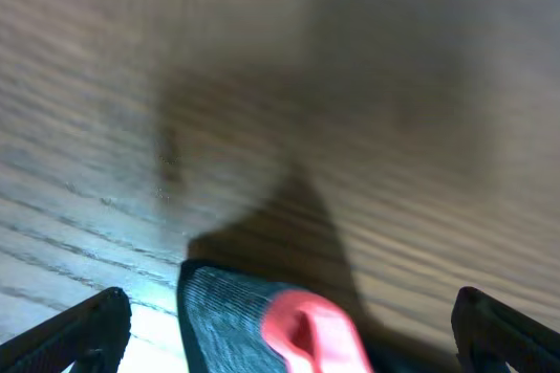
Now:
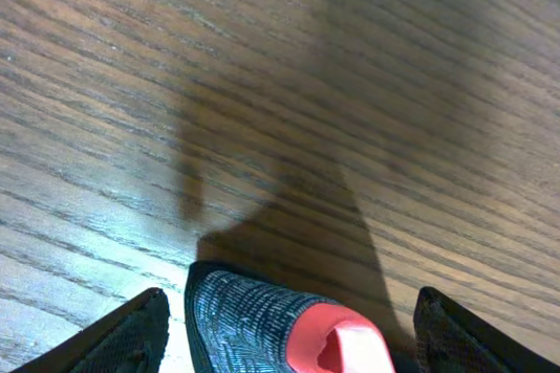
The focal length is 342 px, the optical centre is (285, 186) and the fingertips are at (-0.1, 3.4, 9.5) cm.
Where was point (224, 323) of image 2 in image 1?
[212, 310]
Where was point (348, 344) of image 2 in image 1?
[320, 327]
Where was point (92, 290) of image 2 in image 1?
[93, 288]
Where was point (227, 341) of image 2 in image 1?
[213, 326]
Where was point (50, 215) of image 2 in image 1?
[57, 221]
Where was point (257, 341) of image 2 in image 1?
[240, 324]
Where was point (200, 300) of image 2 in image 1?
[191, 292]
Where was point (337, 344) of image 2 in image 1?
[309, 326]
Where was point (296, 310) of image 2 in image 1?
[271, 294]
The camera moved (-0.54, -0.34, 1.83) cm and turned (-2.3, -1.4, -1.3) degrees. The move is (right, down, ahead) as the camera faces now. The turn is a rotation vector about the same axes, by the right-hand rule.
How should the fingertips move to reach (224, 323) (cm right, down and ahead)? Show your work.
Same point in image 1: (212, 310)
Lens distortion: small
With the camera's turn undone = (212, 310) rotated by (2.3, 1.4, 1.3) degrees = (219, 293)
Parallax in y = 293 - 323 = -30 px
Pixels from centre = 293 - 186 = 107 px
Depth = (focal length * move down - pixels from centre * move ahead) / parallax = (342 * (-0.34) - 107 * 1.83) / (-30) = (-116.28 - 195.81) / (-30) = -312.09 / (-30) = 10.4 cm
Right of the camera = (x - centre x) * depth / focal length = (224 - 285) * 10.4 / 342 = -1.9 cm
Down from the camera = (y - centre y) * depth / focal length = (323 - 186) * 10.4 / 342 = 4.2 cm
Offset = (right, down, depth) - fingertips = (-1.9, 4.2, 10.4) - (-0.1, 3.4, 9.5) = (-1.8, 0.8, 0.9) cm
Would closing now pinch that exact spot? maybe
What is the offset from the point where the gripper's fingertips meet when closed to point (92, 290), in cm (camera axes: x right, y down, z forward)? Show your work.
Same point in image 1: (93, 288)
Lens distortion: small
With the camera's turn undone = (93, 288) rotated by (2.3, 1.4, 1.3) degrees = (104, 268)
Parallax in y = 268 - 290 = -22 px
Pixels from centre = 268 - 186 = 82 px
Depth = (focal length * move down - pixels from centre * move ahead) / parallax = (342 * (-0.34) - 82 * 1.83) / (-22) = (-116.28 - 150.06) / (-22) = -266.34 / (-22) = 12.1 cm
Right of the camera = (x - centre x) * depth / focal length = (92 - 285) * 12.1 / 342 = -6.8 cm
Down from the camera = (y - centre y) * depth / focal length = (290 - 186) * 12.1 / 342 = 3.7 cm
Offset = (right, down, depth) - fingertips = (-6.8, 3.7, 12.1) - (-0.1, 3.4, 9.5) = (-6.7, 0.3, 2.6) cm
Would closing now pinch that exact spot? no
